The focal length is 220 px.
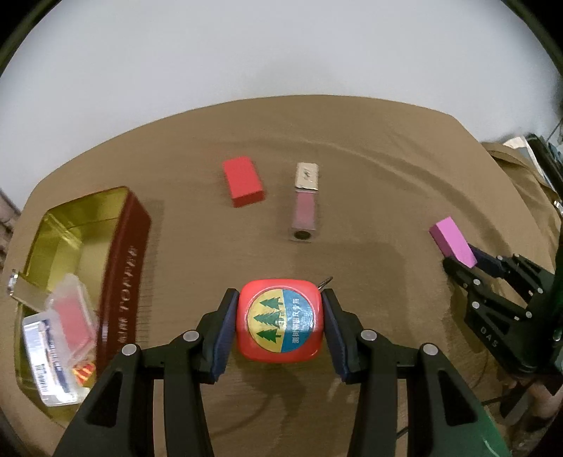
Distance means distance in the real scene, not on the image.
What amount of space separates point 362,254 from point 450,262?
8.2 cm

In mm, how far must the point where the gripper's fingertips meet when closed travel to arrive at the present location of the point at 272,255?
41

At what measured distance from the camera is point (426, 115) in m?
0.30

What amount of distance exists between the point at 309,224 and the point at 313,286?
0.06 meters

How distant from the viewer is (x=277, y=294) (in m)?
0.10

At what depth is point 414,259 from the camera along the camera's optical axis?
15.3cm

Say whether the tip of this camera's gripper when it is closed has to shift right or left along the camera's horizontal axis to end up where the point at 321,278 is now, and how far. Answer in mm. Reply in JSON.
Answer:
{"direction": "right", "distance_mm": 29}

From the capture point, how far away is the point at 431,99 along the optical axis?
30.5cm

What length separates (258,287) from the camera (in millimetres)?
104

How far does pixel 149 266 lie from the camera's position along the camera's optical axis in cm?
16.2

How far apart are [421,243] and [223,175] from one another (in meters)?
0.20

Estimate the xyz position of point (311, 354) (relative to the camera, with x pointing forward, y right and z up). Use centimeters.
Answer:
(9.4, 1.4, -5.6)

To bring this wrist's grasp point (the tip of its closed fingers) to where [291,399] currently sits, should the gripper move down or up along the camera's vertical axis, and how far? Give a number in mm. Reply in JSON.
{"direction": "down", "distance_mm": 69}

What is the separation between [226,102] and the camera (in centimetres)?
31.3

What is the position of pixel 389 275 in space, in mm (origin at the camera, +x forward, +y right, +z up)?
(146, 82, -27)

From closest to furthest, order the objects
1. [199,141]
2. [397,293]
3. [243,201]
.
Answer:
[397,293] → [243,201] → [199,141]

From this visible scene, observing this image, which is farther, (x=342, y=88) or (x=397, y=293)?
(x=342, y=88)

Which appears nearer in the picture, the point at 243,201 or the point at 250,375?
the point at 250,375

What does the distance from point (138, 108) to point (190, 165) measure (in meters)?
0.23

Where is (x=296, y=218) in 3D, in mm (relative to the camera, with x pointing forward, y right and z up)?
(160, 11, 16)

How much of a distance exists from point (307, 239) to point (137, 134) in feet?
1.20

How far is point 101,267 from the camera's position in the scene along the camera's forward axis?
6.34 inches

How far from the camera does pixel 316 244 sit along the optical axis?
16.6cm

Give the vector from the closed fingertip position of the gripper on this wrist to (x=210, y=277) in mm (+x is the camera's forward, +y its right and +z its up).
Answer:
(26, -54, 6)

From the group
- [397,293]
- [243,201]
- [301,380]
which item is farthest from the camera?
[243,201]

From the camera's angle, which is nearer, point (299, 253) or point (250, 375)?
point (250, 375)

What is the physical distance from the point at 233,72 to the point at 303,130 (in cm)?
17.8
